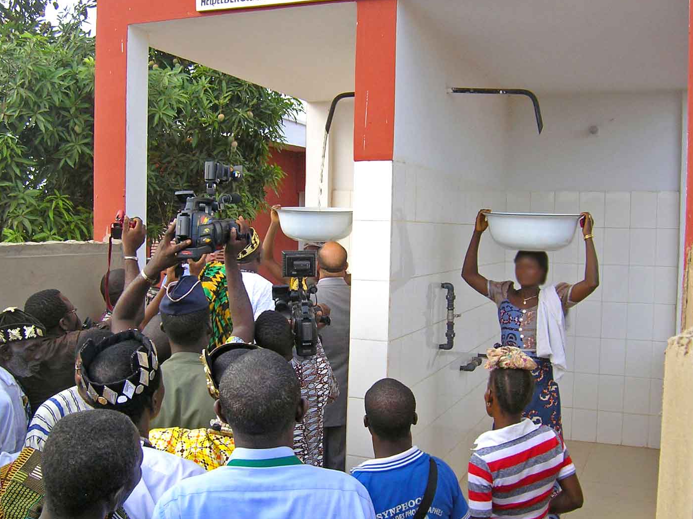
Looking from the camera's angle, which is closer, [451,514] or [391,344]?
[451,514]

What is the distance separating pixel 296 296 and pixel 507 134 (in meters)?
4.04

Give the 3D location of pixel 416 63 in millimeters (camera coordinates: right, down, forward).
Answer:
(402, -1132, 4399)

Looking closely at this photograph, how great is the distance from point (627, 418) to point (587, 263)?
2664 millimetres

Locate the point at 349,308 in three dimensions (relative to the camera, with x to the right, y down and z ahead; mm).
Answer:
(17, 289, 4377)

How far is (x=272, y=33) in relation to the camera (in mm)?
4932

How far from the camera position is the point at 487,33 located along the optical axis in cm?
482

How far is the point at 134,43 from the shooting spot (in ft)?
16.1

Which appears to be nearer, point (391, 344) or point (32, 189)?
point (391, 344)

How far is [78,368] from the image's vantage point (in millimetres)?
2238

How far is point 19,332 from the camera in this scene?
3.27 metres

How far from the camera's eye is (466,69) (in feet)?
18.2

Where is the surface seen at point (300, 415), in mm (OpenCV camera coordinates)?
(-118, 403, 1933)

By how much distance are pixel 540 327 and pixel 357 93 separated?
1.71 meters

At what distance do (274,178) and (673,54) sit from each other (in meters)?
5.01

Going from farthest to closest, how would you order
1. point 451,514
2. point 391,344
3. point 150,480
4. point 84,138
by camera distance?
point 84,138, point 391,344, point 451,514, point 150,480

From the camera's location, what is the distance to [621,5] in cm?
423

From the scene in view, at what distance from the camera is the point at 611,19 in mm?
4480

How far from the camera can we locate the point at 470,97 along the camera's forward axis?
5.60 metres

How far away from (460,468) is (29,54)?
5730 millimetres

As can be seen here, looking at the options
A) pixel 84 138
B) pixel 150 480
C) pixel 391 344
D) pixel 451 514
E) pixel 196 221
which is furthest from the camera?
pixel 84 138

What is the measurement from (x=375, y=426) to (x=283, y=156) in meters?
10.4

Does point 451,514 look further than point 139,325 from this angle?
No
